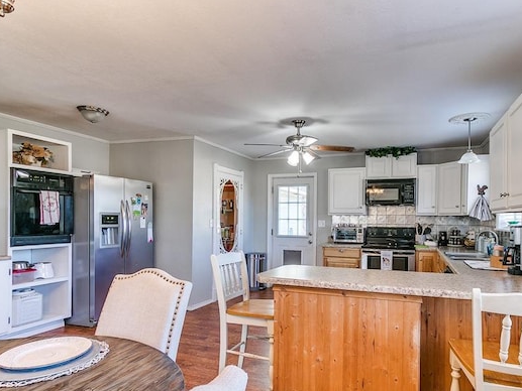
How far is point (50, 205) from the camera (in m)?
3.674
